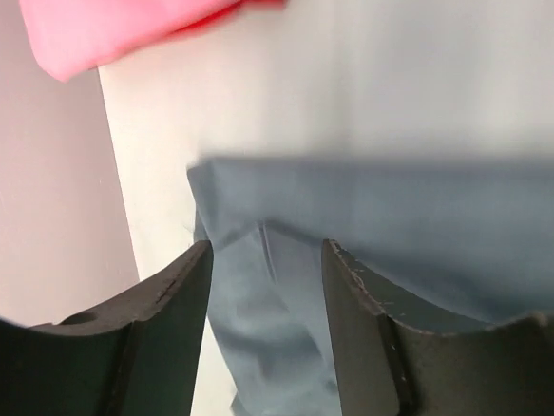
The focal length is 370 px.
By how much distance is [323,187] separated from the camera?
21.5 cm

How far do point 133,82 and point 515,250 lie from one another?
0.31 metres

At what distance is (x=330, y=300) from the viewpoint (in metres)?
0.13

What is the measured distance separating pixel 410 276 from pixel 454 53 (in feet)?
0.35

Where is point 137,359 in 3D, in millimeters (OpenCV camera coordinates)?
(-26, 28, 68)

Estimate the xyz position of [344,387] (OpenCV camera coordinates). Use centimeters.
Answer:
(2.0, 5.4, 11.1)

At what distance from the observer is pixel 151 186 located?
1.128 feet

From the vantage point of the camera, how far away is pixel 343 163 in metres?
0.20

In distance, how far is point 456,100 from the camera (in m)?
0.16

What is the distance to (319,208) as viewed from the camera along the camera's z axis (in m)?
0.22

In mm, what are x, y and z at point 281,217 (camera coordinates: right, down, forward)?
(3, 6, 241)

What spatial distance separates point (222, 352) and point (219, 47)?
0.25 m

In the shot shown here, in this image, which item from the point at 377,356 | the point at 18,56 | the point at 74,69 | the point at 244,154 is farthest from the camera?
the point at 18,56

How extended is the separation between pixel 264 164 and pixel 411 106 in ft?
0.33

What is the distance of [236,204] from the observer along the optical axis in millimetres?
265

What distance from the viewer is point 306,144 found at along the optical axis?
0.22 metres

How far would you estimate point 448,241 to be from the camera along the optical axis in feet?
0.57

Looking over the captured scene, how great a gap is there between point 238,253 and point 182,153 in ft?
0.31

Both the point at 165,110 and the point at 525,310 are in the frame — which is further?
the point at 165,110

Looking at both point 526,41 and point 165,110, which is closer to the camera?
point 526,41

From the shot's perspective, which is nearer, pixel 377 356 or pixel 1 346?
pixel 1 346

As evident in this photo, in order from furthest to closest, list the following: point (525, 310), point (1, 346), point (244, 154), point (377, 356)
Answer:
1. point (244, 154)
2. point (525, 310)
3. point (377, 356)
4. point (1, 346)
